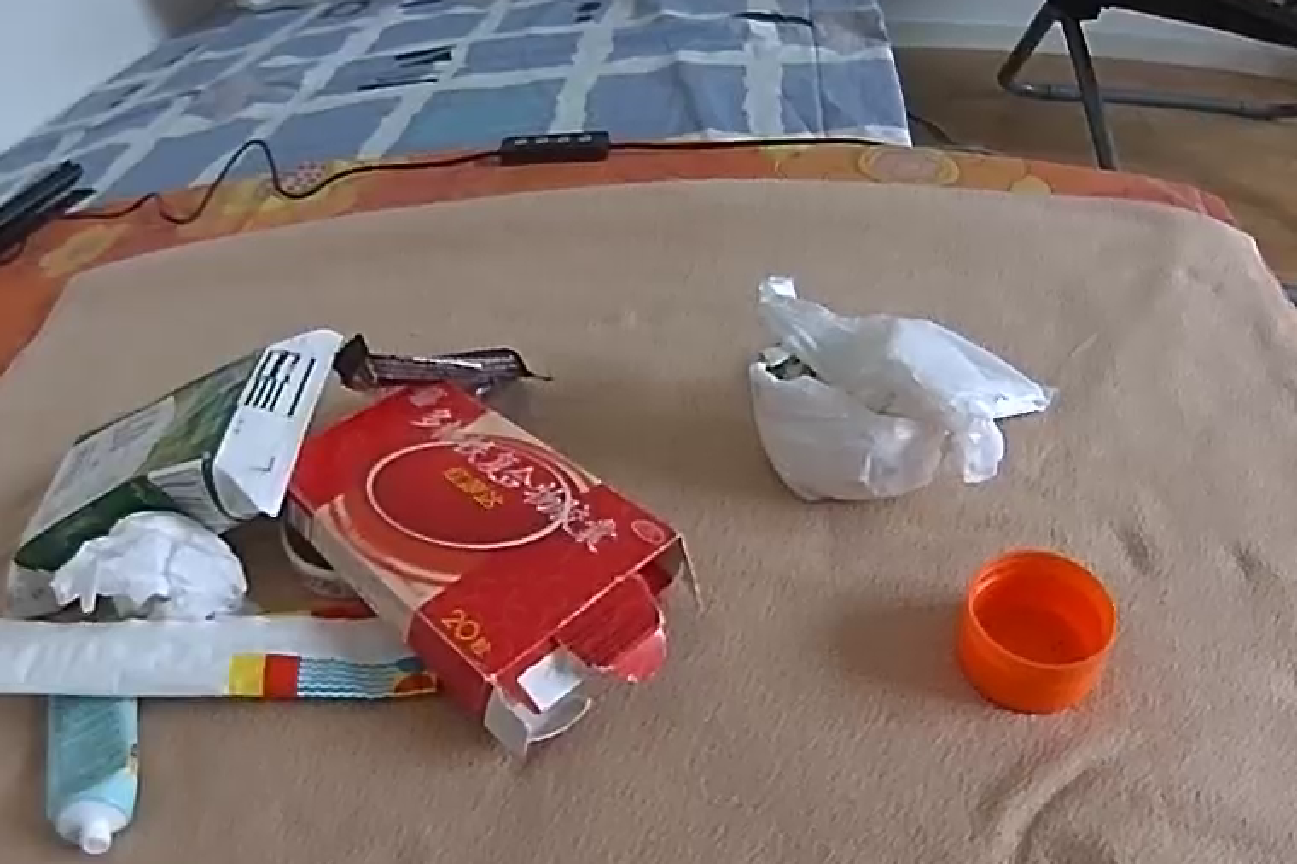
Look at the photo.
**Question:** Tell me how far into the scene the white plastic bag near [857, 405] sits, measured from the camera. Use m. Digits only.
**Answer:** 0.331

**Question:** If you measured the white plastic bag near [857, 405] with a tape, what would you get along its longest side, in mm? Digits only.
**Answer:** 89

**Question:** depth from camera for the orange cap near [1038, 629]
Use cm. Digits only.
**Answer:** 29.9

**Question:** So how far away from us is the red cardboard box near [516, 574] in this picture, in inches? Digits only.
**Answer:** 12.4

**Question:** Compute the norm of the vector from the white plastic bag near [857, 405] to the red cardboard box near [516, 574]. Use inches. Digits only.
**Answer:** 4.9

